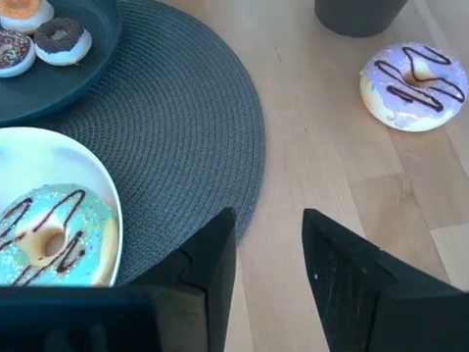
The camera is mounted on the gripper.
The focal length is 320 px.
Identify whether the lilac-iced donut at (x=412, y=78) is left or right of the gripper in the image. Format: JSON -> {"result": "right"}
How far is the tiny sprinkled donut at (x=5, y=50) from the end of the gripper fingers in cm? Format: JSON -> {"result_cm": 32.1}
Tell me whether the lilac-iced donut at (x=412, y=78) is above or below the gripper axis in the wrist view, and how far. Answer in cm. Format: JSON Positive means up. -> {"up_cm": 3.9}
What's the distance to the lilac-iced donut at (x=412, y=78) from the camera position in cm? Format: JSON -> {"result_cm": 26.0}
